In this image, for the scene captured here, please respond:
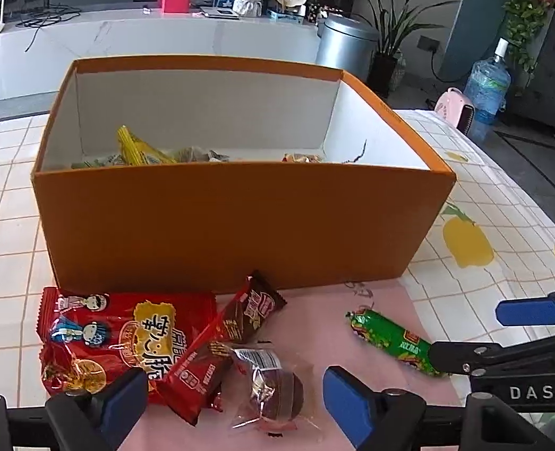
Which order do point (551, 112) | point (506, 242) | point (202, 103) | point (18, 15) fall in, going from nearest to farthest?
1. point (202, 103)
2. point (506, 242)
3. point (18, 15)
4. point (551, 112)

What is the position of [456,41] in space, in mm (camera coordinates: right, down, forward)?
(1179, -1227, 2204)

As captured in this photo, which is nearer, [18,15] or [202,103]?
[202,103]

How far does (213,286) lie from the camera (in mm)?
280

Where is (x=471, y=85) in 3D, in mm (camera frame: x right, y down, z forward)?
(1233, -913, 2188)

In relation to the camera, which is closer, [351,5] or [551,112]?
[351,5]

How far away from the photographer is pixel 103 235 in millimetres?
221

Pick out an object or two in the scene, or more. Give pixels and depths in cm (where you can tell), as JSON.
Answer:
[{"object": "big red snack bag", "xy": [117, 334], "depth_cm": 21.9}, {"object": "orange box", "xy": [233, 222], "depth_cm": 24.6}, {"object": "pink mat", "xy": [287, 446], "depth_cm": 21.2}, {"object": "clear-wrapped chocolate cake", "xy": [271, 393]}, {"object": "green sausage", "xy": [393, 340], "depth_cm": 27.1}]

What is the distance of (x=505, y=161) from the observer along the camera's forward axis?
6.025 feet

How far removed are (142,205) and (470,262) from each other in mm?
336

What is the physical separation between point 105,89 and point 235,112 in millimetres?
140

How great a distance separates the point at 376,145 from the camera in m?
0.38

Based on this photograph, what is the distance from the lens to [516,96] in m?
2.29

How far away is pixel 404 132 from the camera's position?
33.9 centimetres

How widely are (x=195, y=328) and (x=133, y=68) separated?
10.27 inches

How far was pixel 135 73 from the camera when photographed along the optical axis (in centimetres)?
35.4

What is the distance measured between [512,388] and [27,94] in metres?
1.77

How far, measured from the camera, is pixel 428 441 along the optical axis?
85 mm
